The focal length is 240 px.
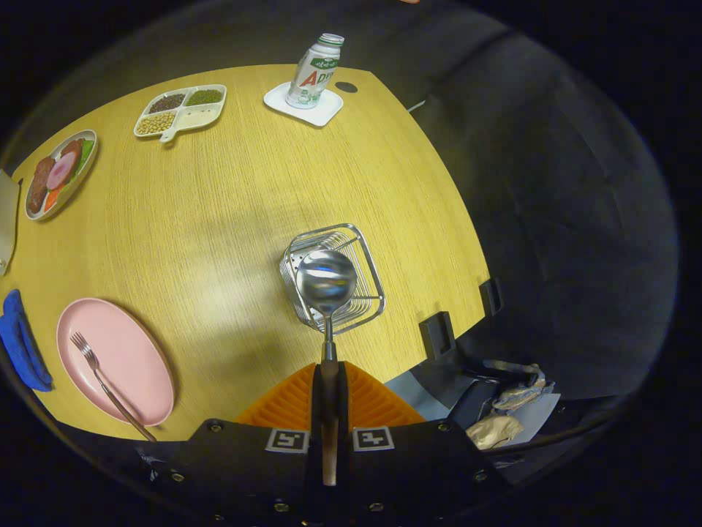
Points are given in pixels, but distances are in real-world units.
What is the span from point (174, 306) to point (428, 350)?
1.235 ft

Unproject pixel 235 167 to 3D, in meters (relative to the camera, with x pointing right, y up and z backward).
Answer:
(-0.162, 0.161, -0.290)

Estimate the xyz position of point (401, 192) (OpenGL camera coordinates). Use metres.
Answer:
(0.089, 0.143, -0.399)

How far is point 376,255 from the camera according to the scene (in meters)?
0.350

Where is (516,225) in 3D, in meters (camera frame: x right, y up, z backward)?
(0.537, 0.147, -0.632)

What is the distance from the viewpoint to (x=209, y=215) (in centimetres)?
26.5

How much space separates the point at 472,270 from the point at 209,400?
0.507m

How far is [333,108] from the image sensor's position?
0.383 meters

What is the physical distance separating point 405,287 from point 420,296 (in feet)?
0.114

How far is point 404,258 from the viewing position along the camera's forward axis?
370 mm

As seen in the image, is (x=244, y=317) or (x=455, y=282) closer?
(x=244, y=317)

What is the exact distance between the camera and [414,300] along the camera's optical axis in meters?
0.364

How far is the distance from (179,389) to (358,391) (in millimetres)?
258

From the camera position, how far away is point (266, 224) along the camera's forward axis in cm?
29.4

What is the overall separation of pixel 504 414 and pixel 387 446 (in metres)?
0.895

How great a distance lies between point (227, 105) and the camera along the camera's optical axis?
0.990 feet

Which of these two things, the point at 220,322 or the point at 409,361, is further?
the point at 409,361

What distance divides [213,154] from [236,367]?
0.342 m

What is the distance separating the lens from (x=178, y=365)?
210mm

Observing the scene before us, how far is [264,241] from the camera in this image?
288 mm
